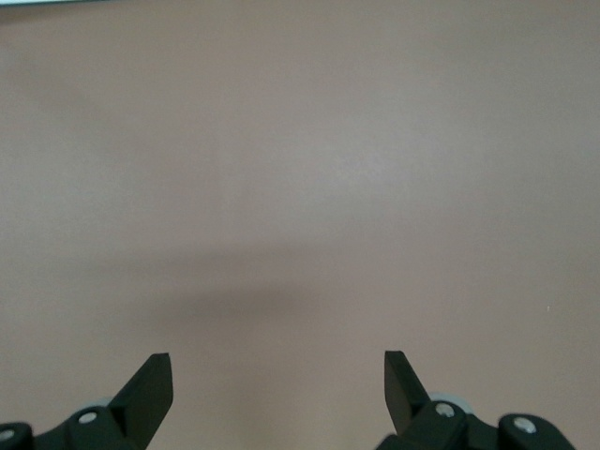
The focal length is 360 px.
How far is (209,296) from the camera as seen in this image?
2.163 feet

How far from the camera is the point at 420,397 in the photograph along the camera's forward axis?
115 mm

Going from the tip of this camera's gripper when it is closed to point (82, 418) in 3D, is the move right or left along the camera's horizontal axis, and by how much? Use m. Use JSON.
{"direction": "left", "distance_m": 0.053}

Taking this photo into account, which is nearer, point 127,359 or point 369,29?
point 369,29

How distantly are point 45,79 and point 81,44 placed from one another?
88mm

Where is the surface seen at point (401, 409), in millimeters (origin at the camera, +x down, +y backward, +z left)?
(64, -126, -35)

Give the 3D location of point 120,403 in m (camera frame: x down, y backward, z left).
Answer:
(0.056, -0.114, 0.057)

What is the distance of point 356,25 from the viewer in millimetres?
610

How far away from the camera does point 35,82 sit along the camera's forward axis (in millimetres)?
632

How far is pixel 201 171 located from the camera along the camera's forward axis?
0.640 m

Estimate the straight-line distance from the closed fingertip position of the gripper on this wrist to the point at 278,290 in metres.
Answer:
0.494

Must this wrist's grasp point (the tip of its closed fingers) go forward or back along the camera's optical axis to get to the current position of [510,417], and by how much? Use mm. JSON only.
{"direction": "back", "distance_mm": 65}

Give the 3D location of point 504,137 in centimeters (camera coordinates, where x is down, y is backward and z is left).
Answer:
(-15.4, -62.0, -34.8)

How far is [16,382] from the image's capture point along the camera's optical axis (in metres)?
0.676

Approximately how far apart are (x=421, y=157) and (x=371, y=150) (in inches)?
3.42

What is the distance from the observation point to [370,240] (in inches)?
25.29

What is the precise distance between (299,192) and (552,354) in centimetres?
54.3

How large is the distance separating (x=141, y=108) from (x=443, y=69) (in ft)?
1.730

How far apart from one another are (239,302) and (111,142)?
365 mm

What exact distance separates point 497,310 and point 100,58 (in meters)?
0.831

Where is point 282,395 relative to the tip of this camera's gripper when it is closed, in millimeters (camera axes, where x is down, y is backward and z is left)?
(254, -509, 26)

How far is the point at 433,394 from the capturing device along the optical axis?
659mm

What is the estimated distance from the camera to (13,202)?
0.649 metres
